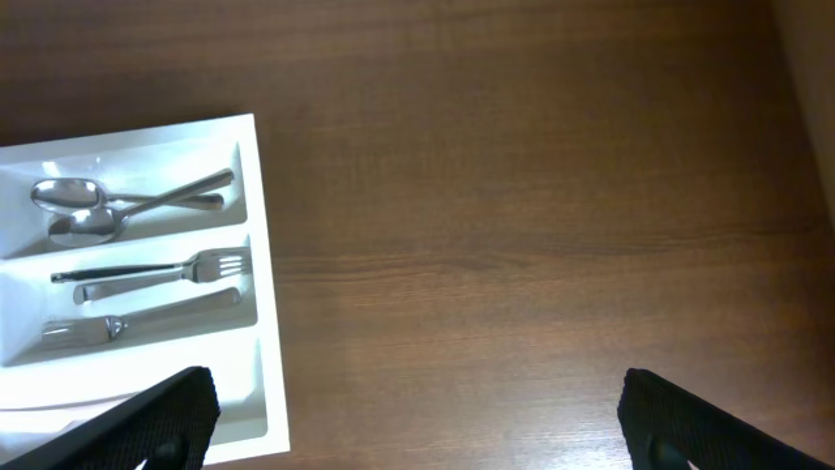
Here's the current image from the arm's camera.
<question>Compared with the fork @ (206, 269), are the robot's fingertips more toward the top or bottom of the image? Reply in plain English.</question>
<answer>The robot's fingertips are nearer the bottom of the image than the fork @ (206, 269).</answer>
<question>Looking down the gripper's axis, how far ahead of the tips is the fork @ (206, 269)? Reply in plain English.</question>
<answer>In the gripper's forward direction, the gap from the tips to the fork @ (206, 269) measures 0.322 m.</answer>
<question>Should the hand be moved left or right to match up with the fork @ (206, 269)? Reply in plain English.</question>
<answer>With the gripper as reference, the fork @ (206, 269) sits to the left.</answer>
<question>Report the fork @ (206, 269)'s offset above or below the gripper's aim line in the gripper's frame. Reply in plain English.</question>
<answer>The up/down offset of the fork @ (206, 269) from the tool axis, in the end effector's frame, is 0.152 m down.</answer>
